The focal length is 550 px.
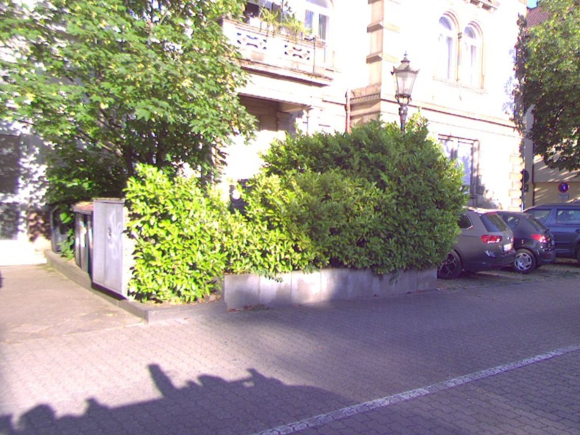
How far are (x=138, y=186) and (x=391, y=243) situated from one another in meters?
3.74

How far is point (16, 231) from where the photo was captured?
11526mm

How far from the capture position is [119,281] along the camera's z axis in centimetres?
715

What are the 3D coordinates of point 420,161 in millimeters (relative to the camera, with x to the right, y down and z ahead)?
(2061, -847, 8540)

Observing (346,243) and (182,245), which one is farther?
(346,243)

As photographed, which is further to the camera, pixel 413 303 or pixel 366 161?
pixel 366 161

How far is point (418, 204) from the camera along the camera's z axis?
28.4 feet

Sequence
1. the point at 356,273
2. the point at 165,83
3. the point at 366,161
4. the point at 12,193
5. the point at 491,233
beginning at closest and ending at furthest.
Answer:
the point at 165,83 → the point at 356,273 → the point at 366,161 → the point at 491,233 → the point at 12,193

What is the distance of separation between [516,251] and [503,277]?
595 millimetres

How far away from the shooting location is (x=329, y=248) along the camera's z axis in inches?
316

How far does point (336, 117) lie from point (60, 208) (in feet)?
30.9

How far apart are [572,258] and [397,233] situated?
960 centimetres

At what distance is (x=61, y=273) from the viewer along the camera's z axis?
999 cm

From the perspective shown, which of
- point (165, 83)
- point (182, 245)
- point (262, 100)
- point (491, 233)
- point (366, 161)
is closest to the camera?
point (165, 83)

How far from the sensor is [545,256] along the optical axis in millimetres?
12068

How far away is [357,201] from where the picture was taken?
827cm

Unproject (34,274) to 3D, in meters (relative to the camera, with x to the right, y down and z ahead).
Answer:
(-4.27, 0.93, 9.90)

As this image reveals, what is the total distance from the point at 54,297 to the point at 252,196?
10.1ft

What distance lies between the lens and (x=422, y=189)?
868 centimetres

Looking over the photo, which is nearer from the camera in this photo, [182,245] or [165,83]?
[165,83]

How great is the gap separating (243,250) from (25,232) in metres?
6.14

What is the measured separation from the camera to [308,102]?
14.7 metres

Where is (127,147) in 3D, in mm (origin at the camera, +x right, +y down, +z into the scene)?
(-2416, -1009, 8659)
